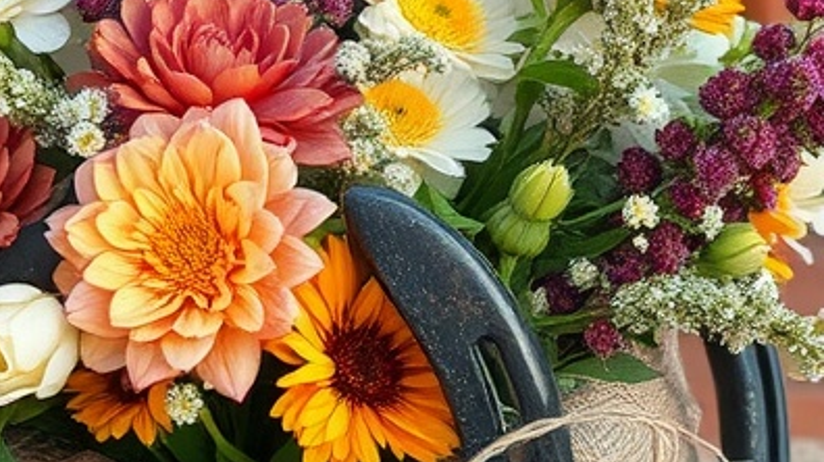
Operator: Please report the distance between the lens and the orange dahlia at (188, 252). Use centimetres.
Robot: 72.9
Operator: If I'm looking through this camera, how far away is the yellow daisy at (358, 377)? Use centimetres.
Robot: 75.9
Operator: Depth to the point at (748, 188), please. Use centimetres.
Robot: 76.4
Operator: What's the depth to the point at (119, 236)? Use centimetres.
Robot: 72.5
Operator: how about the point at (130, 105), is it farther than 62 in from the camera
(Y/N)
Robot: N.
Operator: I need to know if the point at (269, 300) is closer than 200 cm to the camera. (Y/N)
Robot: Y.
